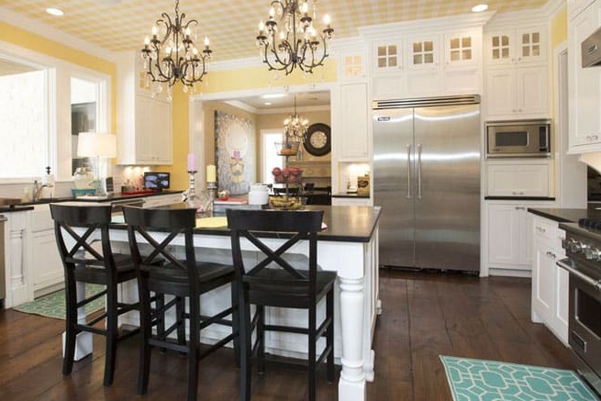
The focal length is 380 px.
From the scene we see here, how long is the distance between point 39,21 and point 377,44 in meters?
3.91

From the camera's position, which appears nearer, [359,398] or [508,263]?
[359,398]

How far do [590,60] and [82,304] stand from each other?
312 centimetres

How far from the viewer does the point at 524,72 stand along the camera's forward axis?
14.1ft

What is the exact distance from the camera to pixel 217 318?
2.01m

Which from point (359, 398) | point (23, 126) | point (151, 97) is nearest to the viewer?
point (359, 398)

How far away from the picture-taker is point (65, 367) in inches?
86.7

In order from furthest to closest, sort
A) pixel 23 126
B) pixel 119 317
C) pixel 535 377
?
pixel 23 126 → pixel 119 317 → pixel 535 377

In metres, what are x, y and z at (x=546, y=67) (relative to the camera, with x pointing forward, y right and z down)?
(4.24, 2.72, -1.48)

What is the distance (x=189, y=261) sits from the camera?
5.93 ft

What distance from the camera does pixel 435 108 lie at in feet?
14.4

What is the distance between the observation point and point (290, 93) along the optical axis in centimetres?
530

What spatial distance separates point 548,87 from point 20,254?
18.4ft

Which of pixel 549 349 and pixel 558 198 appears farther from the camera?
pixel 558 198

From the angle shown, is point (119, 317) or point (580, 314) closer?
point (580, 314)

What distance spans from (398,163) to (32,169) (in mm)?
4261

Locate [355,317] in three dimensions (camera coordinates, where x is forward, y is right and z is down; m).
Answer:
(1.88, 0.26, 0.56)

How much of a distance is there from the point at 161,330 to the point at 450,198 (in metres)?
3.45

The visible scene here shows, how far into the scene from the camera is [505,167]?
4467mm

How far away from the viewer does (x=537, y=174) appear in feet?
14.4

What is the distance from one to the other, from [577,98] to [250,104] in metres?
7.18

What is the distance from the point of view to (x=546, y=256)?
275 cm

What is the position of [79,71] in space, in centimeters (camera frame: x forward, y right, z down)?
(462, -283, -165)
